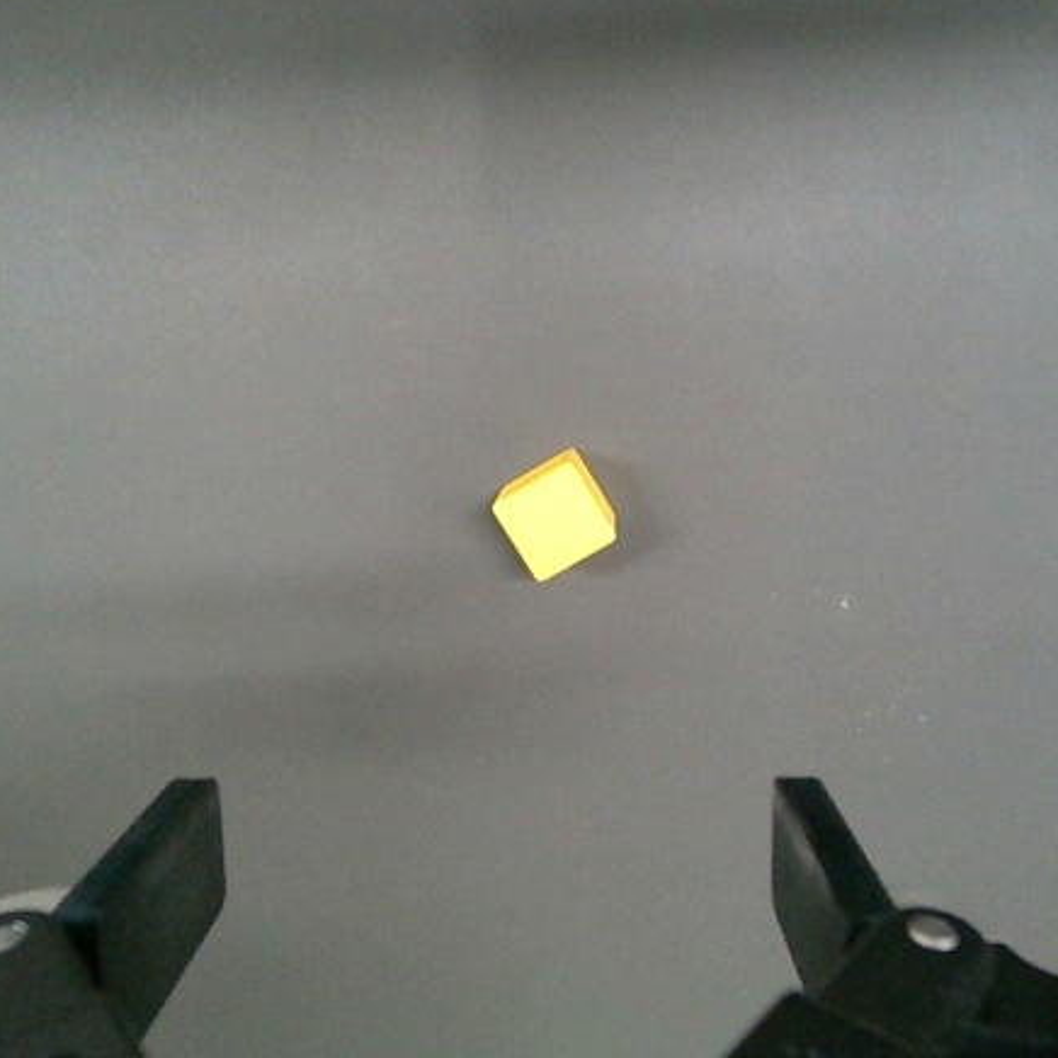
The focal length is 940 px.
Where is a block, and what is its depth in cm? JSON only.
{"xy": [554, 515], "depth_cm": 51.3}
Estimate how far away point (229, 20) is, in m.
0.521
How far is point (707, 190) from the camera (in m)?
0.521
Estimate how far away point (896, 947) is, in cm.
10.3
